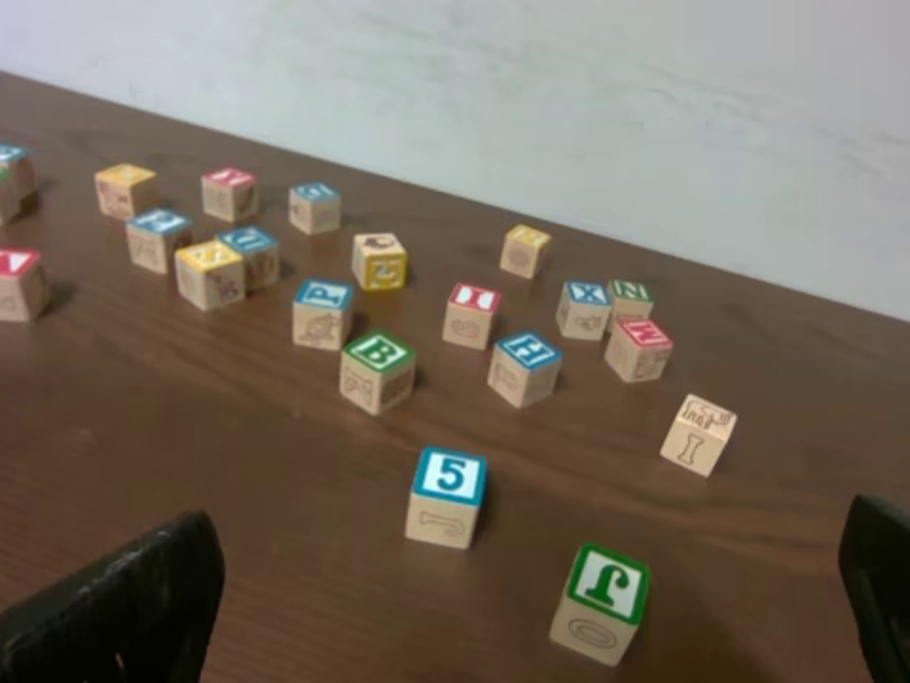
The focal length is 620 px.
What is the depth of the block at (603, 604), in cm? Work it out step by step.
Real span ~ 3.1 cm
Opposite edges: (563, 587), (640, 620)
Span in the image = sqrt((640 - 563)**2 + (620 - 587)**2) = 84 px
Depth = focal length * real span / span in the image = 620 * 3.1 / 84 = 22.9 cm
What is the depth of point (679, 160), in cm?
55.5
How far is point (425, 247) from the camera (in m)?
0.515
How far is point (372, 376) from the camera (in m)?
0.327
